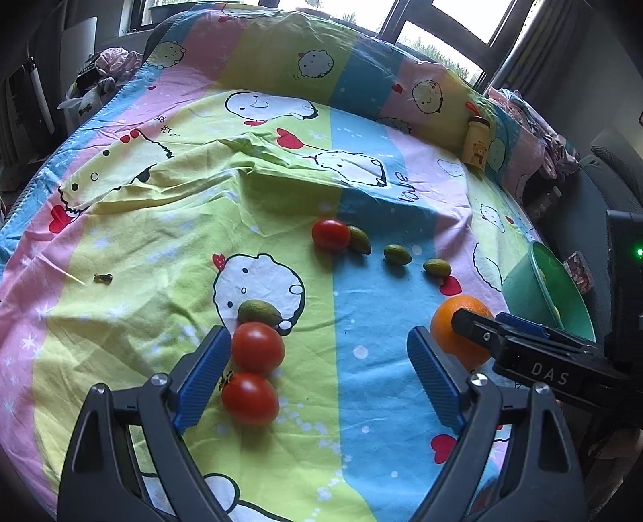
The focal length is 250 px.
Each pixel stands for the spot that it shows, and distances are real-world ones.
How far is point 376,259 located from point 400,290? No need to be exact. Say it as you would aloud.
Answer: Thirty-seven millimetres.
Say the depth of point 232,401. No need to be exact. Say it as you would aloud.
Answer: One hundred five millimetres.
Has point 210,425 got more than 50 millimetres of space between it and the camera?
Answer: Yes.
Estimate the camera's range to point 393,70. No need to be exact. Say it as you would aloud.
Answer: Four hundred twenty-six millimetres.
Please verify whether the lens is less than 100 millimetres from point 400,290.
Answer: No.
